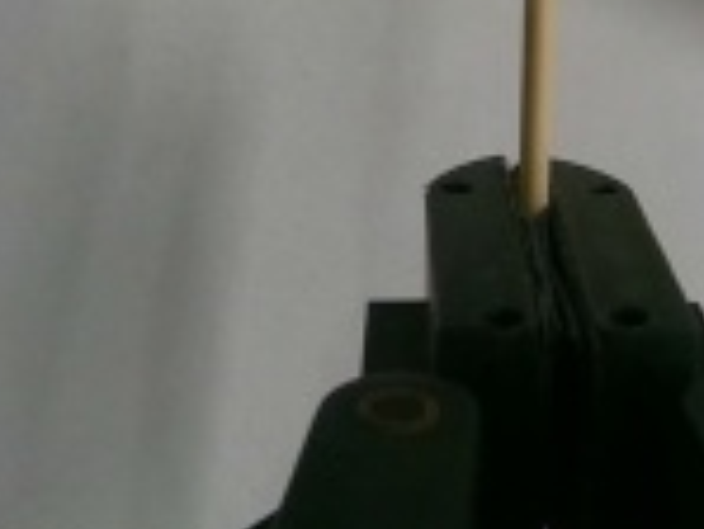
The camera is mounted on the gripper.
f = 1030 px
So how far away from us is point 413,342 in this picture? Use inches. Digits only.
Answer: 3.4
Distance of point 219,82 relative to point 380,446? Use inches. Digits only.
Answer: 3.0
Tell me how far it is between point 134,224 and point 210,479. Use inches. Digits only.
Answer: 1.4
